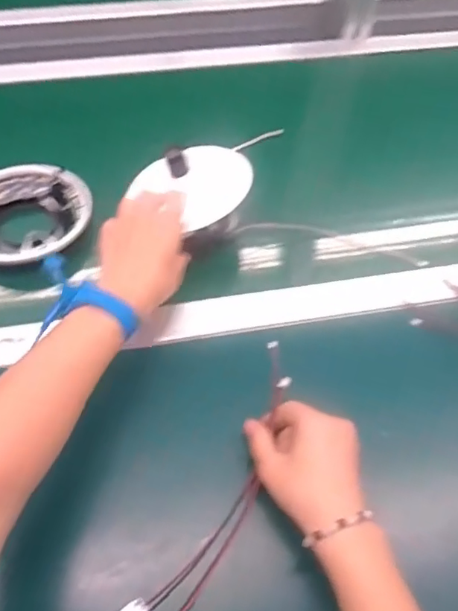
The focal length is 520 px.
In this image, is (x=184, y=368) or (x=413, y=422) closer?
(x=184, y=368)

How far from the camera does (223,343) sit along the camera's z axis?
1.501ft

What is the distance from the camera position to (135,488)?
1.370ft

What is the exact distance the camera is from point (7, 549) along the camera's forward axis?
1.223ft

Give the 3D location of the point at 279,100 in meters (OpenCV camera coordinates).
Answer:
(0.086, -0.347, 0.939)

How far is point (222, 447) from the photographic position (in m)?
0.446

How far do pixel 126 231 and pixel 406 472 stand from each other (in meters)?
0.344

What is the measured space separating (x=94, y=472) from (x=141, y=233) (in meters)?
0.202

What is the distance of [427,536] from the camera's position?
47.6 cm

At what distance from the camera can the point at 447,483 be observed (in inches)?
18.93

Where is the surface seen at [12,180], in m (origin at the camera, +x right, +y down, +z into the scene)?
(-0.229, -0.126, 0.556)

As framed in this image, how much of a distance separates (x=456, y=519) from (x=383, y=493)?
0.067 m

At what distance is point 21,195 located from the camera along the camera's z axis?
55.6cm

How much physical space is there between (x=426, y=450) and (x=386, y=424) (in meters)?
0.043

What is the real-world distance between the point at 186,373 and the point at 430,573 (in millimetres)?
291

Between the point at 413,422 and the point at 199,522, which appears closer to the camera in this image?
the point at 199,522

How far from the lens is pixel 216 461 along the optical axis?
0.442 meters

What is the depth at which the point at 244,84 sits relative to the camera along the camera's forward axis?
929 millimetres

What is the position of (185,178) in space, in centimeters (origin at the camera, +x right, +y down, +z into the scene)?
(-4.3, -11.6, 51.0)

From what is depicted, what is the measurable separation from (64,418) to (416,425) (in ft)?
1.093
